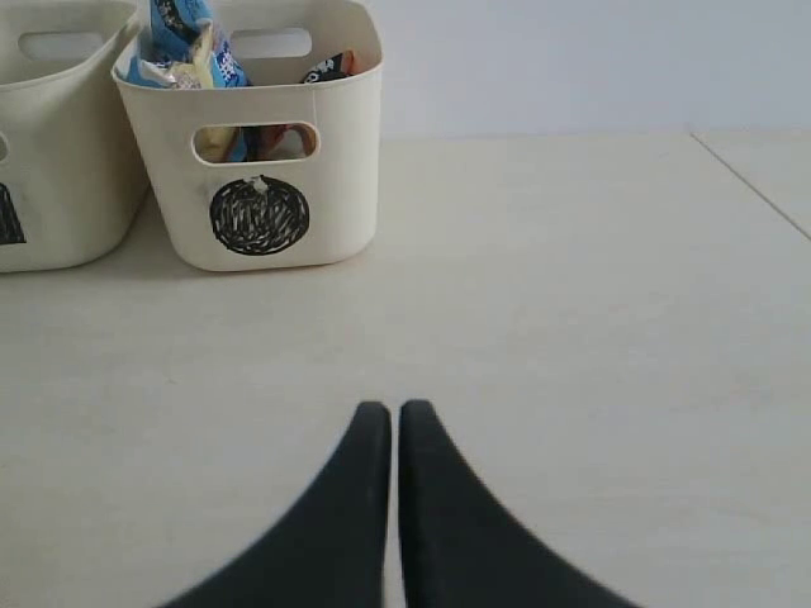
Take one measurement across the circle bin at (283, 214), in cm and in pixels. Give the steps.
Real size ≈ 15.6 cm
Edges: (140, 145), (379, 125)
Size in the image = √((379 − 140)² + (145 − 125)²) = 240 px
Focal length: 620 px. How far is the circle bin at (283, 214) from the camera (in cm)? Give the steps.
Distance from the camera = focal length × real size ÷ size in the image = 620 × 15.6 ÷ 240 = 40.3 cm
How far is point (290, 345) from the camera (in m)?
0.402
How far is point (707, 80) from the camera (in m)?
0.649
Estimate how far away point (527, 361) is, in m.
0.389
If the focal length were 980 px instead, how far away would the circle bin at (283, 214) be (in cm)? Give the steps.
Distance from the camera = focal length × real size ÷ size in the image = 980 × 15.6 ÷ 240 = 63.7 cm
